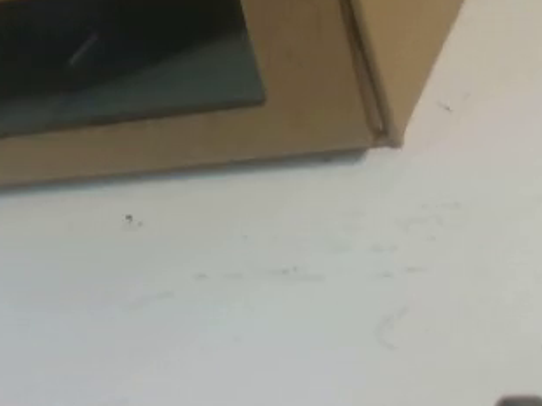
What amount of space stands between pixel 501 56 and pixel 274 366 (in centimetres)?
21.8

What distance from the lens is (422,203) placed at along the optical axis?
441mm

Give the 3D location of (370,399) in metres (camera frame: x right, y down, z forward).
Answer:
(0.033, 0.066, 0.354)

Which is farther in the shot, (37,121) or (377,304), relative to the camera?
(37,121)

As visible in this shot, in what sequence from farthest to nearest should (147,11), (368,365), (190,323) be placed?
(147,11) → (190,323) → (368,365)

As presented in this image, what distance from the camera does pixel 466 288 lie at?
388 millimetres

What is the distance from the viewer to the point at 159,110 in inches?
20.27

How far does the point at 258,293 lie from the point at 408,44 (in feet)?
0.472

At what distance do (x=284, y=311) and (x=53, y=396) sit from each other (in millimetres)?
98

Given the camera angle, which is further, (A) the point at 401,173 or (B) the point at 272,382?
(A) the point at 401,173

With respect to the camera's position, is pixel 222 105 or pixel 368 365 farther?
pixel 222 105

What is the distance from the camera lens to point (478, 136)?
47.0 centimetres

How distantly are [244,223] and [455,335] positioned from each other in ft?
0.436

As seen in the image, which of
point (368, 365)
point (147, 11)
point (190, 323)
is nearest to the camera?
point (368, 365)

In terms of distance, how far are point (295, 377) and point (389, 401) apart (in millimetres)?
39

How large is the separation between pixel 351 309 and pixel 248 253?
0.228 feet

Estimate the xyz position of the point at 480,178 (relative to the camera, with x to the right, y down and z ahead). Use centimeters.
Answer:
(8.4, -0.9, 44.3)

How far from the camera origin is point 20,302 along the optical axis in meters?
0.478

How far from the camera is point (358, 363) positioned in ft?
1.217

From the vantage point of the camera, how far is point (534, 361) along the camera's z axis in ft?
1.139

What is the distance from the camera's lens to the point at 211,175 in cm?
51.9

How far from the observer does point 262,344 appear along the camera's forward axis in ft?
1.300

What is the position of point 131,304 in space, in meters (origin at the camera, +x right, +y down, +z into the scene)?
(-0.060, 0.043, 0.447)
